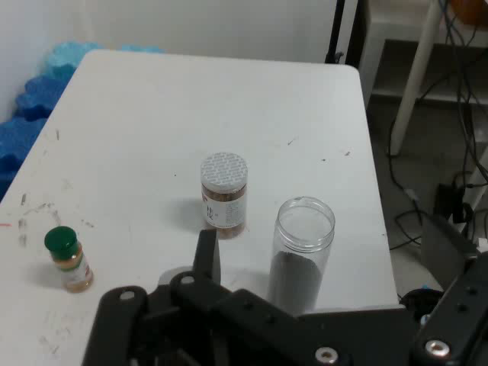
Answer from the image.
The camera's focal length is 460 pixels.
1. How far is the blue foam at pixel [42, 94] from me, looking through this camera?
approx. 98.3cm
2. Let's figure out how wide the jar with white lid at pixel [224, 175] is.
approx. 6.0cm
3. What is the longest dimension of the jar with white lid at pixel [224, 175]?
approx. 12.8cm
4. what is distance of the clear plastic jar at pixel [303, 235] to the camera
approx. 47.8cm
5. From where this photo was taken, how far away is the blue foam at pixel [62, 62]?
approx. 106.9cm
